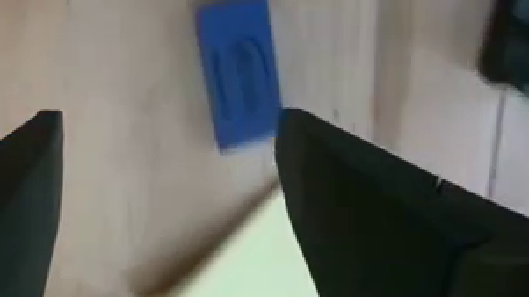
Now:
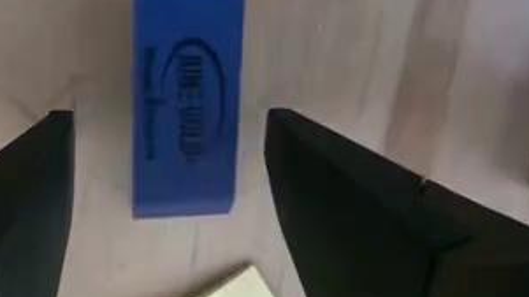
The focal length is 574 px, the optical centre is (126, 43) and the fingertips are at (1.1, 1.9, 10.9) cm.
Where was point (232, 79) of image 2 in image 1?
[270, 55]
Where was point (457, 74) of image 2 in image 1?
[415, 6]
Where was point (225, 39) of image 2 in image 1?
[261, 32]
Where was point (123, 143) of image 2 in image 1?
[205, 111]
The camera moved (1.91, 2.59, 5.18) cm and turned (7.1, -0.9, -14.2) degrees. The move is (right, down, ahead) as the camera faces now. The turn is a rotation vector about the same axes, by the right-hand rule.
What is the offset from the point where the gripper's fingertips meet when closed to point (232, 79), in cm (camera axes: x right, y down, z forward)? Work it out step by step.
Same point in image 1: (270, 55)
Lens distortion: small
Without the rotation = (270, 55) rotated by (-7.1, 0.9, 14.2) degrees = (265, 163)
Disparity in y = 163 - 79 = 84 px
Pixels from centre = 163 - 43 = 120 px
Depth = (focal length × move down - pixels from centre × move ahead) / disparity = (574 × 2.59 - 120 × 5.18) / 84 = (1486.66 - 621.6) / 84 = 865.06 / 84 = 10.3 cm
Right of the camera = (x - centre x) × depth / focal length = (232 - 126) × 10.3 / 574 = 1.9 cm
Down from the camera = (y - centre y) × depth / focal length = (79 - 43) × 10.3 / 574 = 0.6 cm
Offset = (right, down, depth) - fingertips = (1.9, 0.6, 10.3) - (1.1, 1.9, 10.9) = (0.8, -1.3, -0.6) cm
Would closing now pinch that exact spot? maybe
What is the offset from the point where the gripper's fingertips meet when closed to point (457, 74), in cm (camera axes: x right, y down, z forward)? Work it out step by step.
Same point in image 1: (415, 6)
Lens distortion: small
Without the rotation = (415, 6) rotated by (-7.1, 0.9, 14.2) degrees = (420, 151)
Disparity in y = 151 - 74 = 77 px
Pixels from centre = 151 - 43 = 108 px
Depth = (focal length × move down - pixels from centre × move ahead) / disparity = (574 × 2.59 - 108 × 5.18) / 77 = (1486.66 - 559.44) / 77 = 927.22 / 77 = 12.0 cm
Right of the camera = (x - centre x) × depth / focal length = (457 - 126) × 12.0 / 574 = 6.9 cm
Down from the camera = (y - centre y) × depth / focal length = (74 - 43) × 12.0 / 574 = 0.6 cm
Offset = (right, down, depth) - fingertips = (6.9, 0.6, 12.0) - (1.1, 1.9, 10.9) = (5.8, -1.3, 1.1) cm
Would closing now pinch that exact spot? no
